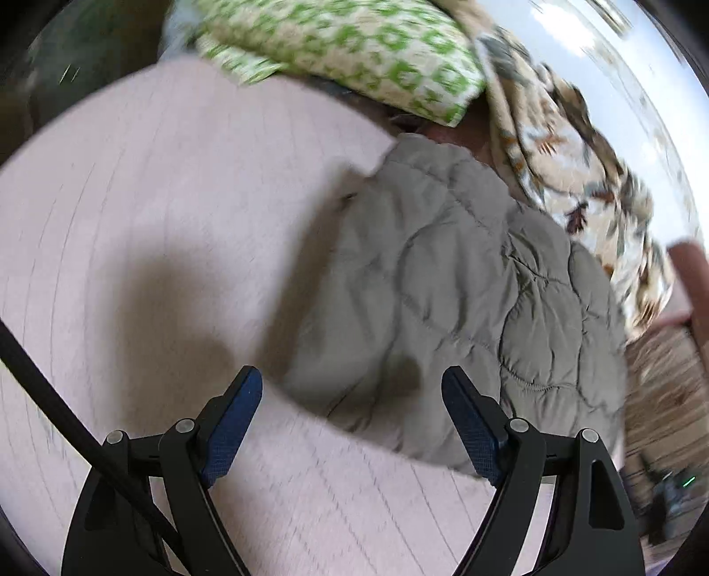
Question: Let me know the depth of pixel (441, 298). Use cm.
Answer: 16.0

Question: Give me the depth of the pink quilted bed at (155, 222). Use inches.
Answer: 6.9

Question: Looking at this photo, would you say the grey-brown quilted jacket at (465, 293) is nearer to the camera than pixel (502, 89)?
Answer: Yes.

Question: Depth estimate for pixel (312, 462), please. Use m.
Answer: 0.155

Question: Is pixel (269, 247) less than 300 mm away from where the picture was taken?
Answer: Yes.

